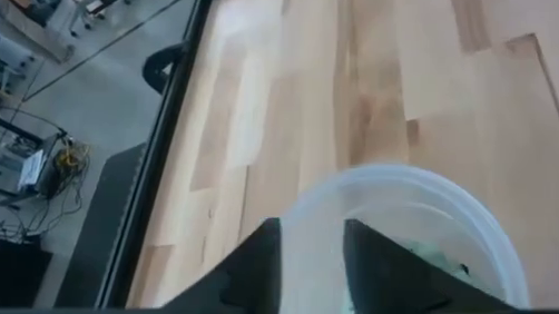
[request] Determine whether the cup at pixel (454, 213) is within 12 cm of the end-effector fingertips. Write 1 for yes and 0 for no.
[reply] 1
